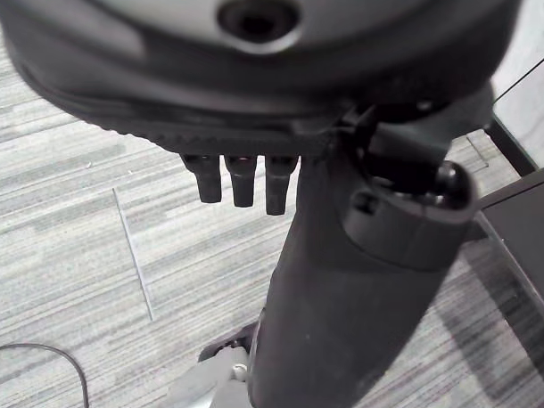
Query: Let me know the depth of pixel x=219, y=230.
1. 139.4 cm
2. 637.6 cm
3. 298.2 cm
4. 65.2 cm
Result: 4
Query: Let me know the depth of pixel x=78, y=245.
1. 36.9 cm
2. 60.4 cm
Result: 2
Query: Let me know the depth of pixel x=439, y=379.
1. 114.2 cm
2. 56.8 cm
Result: 2
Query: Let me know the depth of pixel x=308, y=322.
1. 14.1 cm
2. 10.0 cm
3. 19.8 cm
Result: 2
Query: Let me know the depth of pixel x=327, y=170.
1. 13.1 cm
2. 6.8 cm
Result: 2
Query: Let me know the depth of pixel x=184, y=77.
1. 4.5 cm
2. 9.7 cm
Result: 1
